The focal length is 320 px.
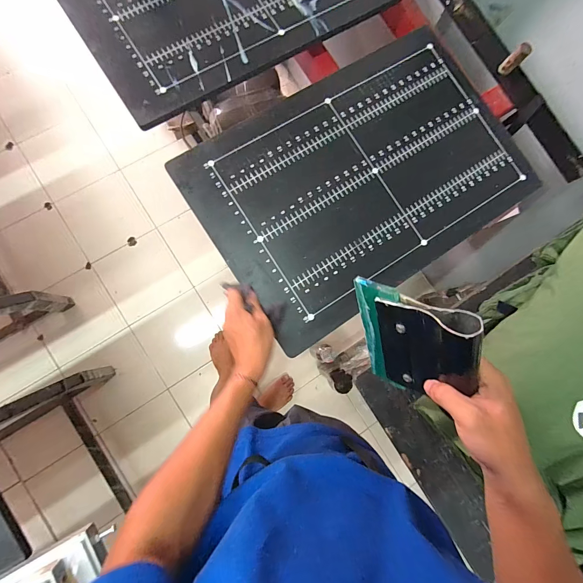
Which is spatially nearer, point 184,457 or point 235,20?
point 184,457

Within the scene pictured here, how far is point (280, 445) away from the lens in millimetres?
498

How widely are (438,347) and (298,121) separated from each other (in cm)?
48.0

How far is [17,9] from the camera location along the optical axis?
60.64 inches

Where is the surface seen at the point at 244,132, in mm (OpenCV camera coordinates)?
(-86, -291, 575)

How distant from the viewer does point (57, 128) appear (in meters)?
1.448

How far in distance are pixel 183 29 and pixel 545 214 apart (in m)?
0.971

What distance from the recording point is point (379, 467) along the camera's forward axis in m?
0.471

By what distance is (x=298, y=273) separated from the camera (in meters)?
0.545

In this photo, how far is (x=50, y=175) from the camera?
1412mm

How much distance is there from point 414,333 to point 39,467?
1.748 metres

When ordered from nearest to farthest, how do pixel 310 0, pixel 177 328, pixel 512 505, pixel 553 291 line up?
pixel 512 505
pixel 553 291
pixel 310 0
pixel 177 328

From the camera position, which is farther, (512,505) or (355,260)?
(355,260)

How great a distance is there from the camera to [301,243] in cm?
55.6

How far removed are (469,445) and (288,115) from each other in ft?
1.905

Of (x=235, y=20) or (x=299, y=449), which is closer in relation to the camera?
(x=299, y=449)

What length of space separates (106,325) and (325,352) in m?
0.939

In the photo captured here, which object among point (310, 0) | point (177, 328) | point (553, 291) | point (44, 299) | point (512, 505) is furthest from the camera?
point (177, 328)

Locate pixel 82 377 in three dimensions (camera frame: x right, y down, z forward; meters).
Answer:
(-0.716, 0.296, 1.081)

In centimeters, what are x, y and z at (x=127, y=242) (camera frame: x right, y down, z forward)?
(-72.8, -21.6, 139.8)

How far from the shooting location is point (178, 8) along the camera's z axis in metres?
0.589

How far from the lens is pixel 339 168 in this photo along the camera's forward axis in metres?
0.582

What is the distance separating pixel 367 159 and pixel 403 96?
0.520 feet
